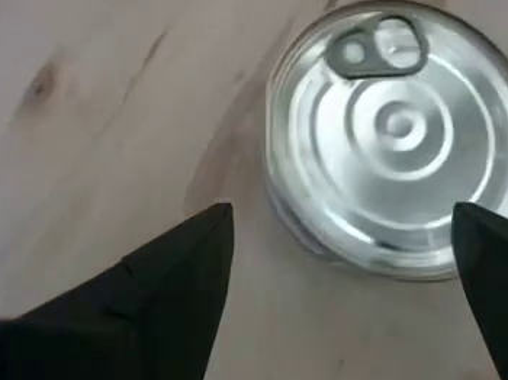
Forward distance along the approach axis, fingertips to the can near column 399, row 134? Still 3.3 centimeters.
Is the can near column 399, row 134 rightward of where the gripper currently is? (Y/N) Y
